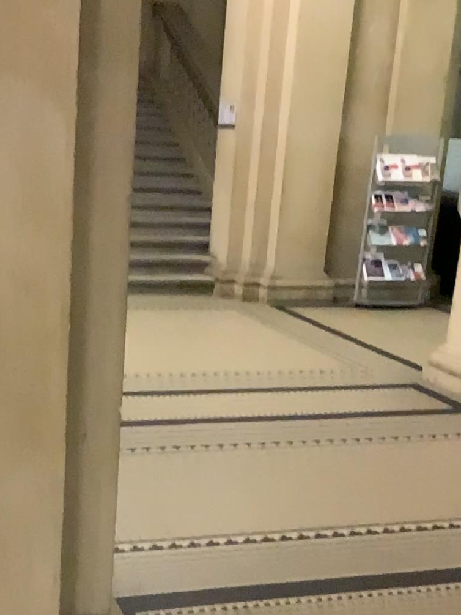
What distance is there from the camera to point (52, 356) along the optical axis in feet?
7.23

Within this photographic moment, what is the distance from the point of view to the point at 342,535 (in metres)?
4.02

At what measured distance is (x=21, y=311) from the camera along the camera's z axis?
2.14 m

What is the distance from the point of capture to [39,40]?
2.08 meters

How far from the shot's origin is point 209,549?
3.78 m

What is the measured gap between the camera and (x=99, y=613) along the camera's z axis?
256cm

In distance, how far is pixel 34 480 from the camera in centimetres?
222

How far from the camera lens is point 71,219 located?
232cm

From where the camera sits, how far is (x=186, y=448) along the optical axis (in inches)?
194
